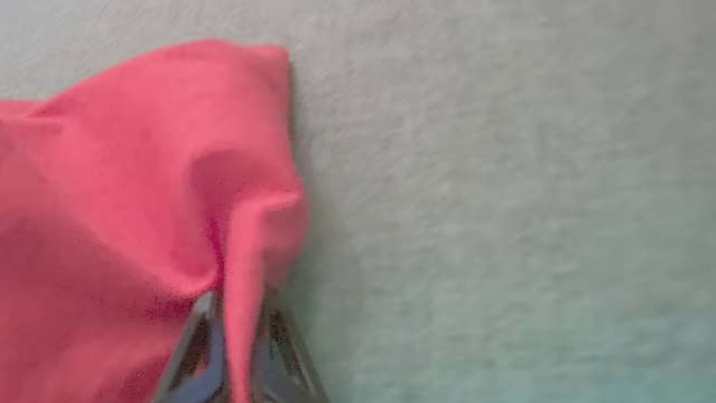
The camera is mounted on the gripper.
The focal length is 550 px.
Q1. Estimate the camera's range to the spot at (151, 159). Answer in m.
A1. approximately 0.104 metres

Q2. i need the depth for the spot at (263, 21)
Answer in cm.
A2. approximately 16.8 centimetres

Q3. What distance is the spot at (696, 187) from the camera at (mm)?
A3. approximately 100 millimetres

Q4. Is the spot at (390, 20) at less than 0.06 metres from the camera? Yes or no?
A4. no

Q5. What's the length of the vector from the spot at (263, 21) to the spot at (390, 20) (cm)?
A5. approximately 4.1 centimetres

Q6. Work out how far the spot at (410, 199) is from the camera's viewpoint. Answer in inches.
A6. approximately 4.5 inches

